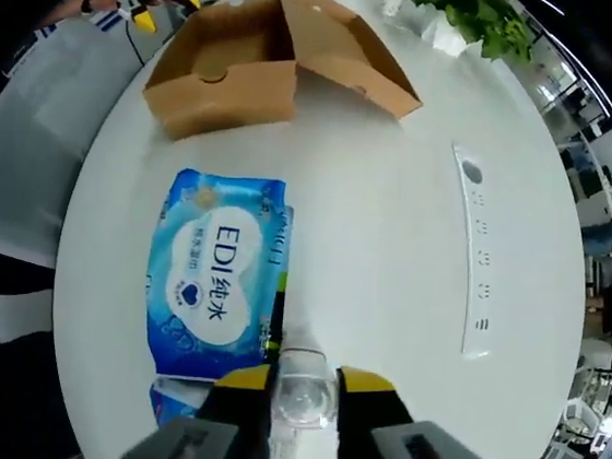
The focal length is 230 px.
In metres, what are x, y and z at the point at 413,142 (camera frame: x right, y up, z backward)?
(0.141, 0.120, -0.268)

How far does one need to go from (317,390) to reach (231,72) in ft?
0.810

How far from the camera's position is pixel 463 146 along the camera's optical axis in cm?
28.1

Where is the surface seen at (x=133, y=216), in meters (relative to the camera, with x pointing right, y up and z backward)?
(-0.196, 0.022, -0.210)

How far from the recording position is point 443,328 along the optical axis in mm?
204

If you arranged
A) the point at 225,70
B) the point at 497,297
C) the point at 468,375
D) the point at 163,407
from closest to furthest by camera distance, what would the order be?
1. the point at 163,407
2. the point at 225,70
3. the point at 468,375
4. the point at 497,297

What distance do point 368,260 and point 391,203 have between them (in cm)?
7.0

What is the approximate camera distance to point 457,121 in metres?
0.298

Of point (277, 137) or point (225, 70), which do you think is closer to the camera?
point (225, 70)

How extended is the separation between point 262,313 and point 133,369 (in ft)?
0.578

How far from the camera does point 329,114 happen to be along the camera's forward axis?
10.50 inches

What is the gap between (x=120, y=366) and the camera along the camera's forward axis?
16.0 cm

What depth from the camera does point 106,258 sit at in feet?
0.634

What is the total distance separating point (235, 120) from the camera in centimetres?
23.8

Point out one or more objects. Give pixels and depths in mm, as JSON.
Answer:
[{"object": "long socket strip", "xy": [472, 254], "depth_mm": 232}, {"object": "box", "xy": [231, 70], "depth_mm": 167}, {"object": "pack", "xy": [216, 272], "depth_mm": 166}]

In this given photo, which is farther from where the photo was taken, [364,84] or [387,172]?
[387,172]

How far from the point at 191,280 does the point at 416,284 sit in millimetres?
214

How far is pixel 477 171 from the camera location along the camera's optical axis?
27.1 centimetres
